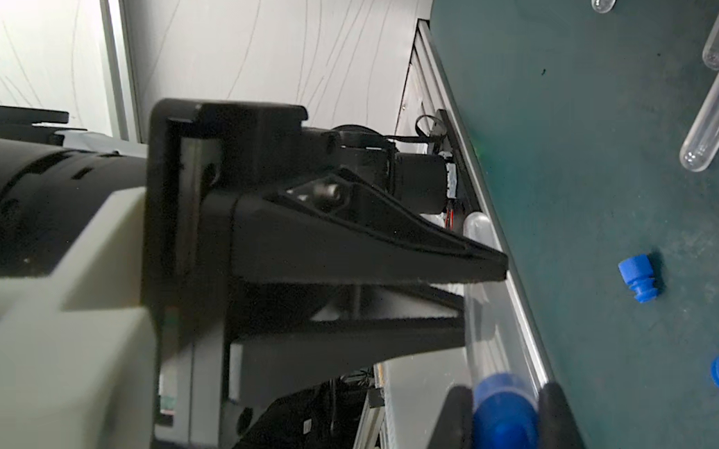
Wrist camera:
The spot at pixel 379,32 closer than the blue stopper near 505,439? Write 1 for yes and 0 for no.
0
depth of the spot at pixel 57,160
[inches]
7.2 in.
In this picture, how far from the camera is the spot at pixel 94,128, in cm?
79.0 cm.
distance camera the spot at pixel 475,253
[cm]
14.0 cm.
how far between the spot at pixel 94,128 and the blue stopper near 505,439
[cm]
82.4 cm.
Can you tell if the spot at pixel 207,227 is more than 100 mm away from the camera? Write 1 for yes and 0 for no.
1
